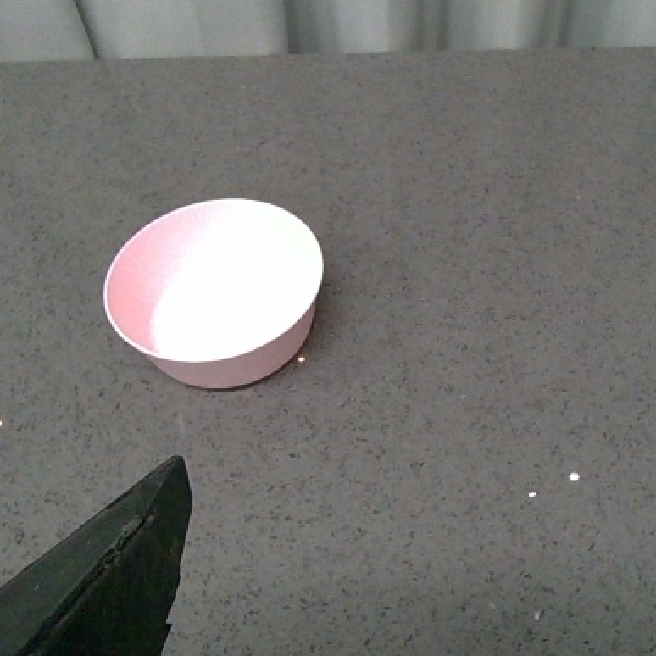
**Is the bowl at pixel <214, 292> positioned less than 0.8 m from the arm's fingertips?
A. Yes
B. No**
A

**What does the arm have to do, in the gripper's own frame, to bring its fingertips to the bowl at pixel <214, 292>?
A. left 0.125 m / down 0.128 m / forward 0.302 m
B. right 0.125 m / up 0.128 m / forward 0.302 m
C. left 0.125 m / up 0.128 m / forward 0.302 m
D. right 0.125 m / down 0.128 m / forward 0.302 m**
A

